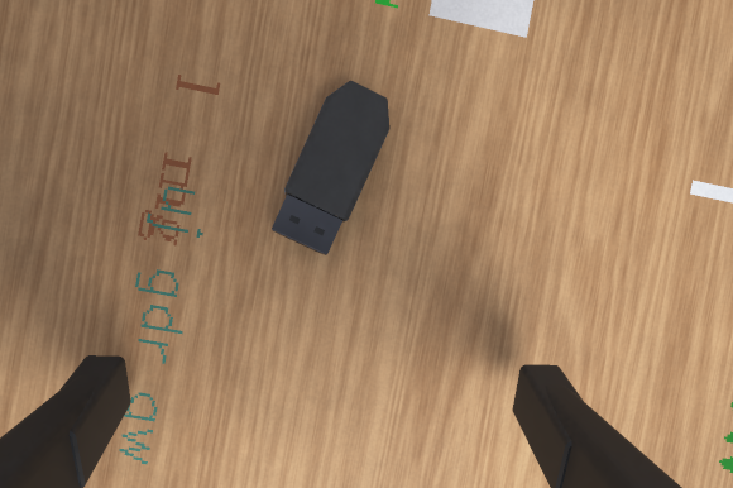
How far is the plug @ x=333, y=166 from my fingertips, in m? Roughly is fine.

0.05

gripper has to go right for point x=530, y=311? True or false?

true

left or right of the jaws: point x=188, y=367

left

